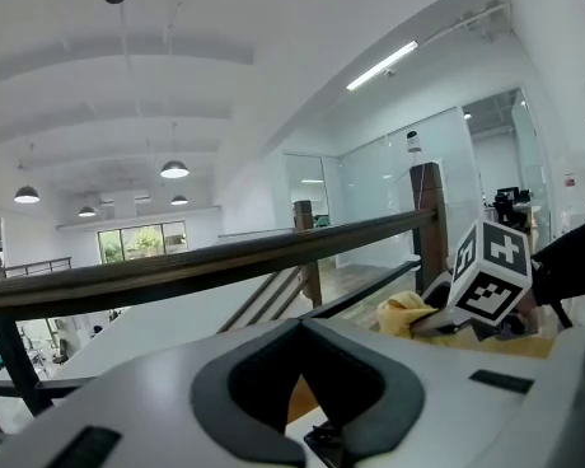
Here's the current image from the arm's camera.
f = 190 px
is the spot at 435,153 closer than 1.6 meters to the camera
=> No
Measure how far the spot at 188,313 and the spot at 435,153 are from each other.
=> The Euclidean distance from the spot at 188,313 to the spot at 435,153 measures 3.65 meters.
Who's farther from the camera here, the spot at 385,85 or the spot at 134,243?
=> Of the two, the spot at 385,85 and the spot at 134,243, the farther is the spot at 134,243.
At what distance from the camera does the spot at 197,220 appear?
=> The z-distance from the camera to the spot at 197,220 is 5.62 meters.
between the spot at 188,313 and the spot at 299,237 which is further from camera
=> Of the spot at 188,313 and the spot at 299,237, the one farther from the camera is the spot at 188,313.
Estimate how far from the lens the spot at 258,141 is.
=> The camera is separated from the spot at 258,141 by 2.58 meters.
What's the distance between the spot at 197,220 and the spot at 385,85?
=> The real-world distance between the spot at 197,220 and the spot at 385,85 is approximately 5.86 meters.
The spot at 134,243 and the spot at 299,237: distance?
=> The Euclidean distance from the spot at 134,243 to the spot at 299,237 measures 6.69 meters.
